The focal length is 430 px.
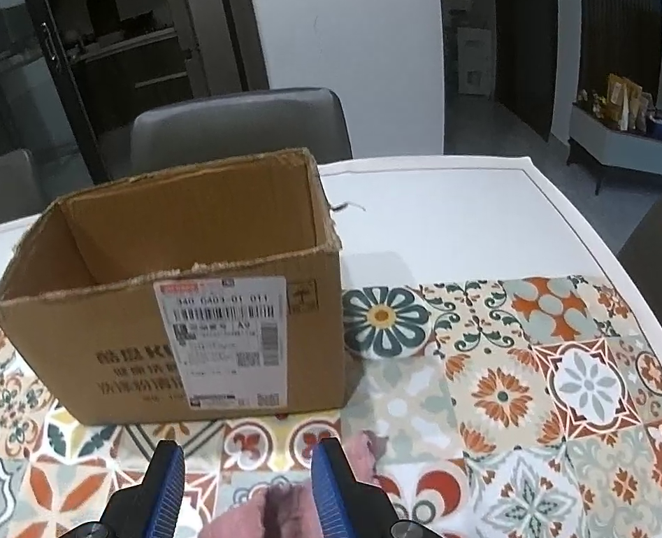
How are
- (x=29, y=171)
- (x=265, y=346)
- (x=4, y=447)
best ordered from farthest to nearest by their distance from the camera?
1. (x=29, y=171)
2. (x=4, y=447)
3. (x=265, y=346)

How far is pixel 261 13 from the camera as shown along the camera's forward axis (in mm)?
1172

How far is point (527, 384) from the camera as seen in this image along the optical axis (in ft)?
1.08

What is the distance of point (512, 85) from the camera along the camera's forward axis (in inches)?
115.83

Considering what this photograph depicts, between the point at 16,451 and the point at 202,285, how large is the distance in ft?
0.87

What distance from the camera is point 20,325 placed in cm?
22.4

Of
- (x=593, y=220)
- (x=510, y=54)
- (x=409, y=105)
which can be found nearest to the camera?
(x=409, y=105)

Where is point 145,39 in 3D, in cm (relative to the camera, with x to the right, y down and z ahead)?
(-128.6, -180.9, 273.2)

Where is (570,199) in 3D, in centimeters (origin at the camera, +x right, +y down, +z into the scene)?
(125.5, -40.1, 198.6)

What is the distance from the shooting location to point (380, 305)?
1.339 ft

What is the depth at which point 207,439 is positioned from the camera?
0.30 meters

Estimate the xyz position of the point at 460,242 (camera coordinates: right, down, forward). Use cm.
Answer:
(15.0, -3.4, 48.4)

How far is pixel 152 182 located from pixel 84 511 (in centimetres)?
27.2

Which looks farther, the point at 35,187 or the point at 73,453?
the point at 35,187

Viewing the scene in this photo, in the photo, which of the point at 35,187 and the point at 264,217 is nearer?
the point at 264,217

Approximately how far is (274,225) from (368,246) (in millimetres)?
143

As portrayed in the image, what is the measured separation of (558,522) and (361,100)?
1.36 m

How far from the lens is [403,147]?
1500 mm

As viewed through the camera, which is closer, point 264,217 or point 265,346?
point 265,346

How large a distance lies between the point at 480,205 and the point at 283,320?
15.44 inches

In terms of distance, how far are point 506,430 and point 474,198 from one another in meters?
0.35

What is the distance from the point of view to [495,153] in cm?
237.8

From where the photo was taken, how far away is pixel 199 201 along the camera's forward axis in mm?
348
